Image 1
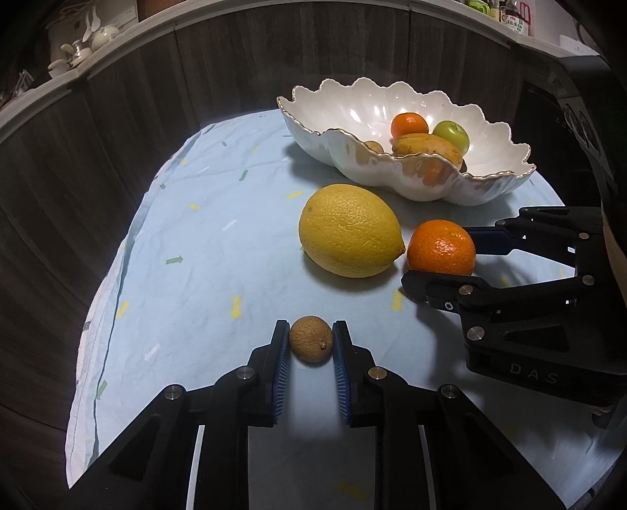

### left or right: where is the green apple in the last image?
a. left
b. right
b

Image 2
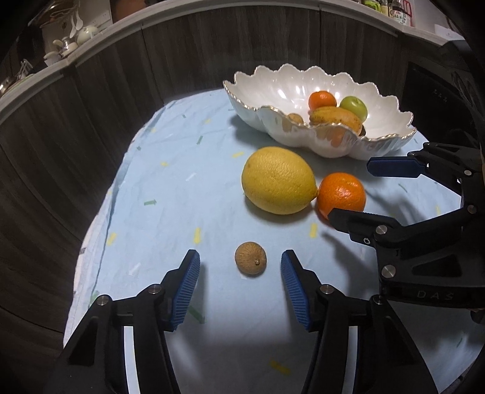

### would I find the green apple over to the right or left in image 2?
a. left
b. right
b

